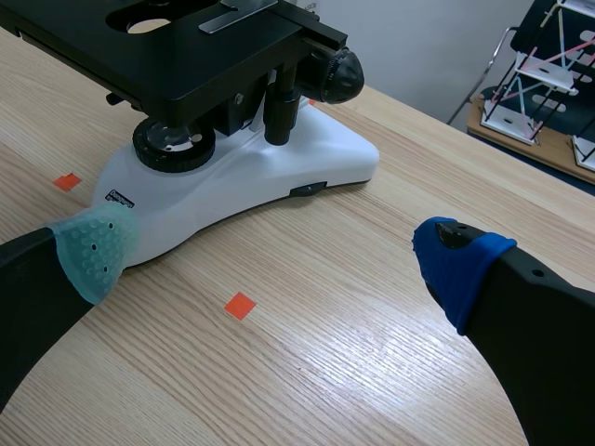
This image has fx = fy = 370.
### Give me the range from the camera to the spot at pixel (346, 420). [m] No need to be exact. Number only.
0.27

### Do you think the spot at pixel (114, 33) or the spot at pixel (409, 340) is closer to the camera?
spot at pixel (114, 33)

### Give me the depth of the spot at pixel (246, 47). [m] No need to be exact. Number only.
0.20

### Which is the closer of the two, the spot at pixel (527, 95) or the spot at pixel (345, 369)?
spot at pixel (345, 369)

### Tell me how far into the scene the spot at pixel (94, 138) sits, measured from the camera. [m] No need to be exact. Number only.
0.39

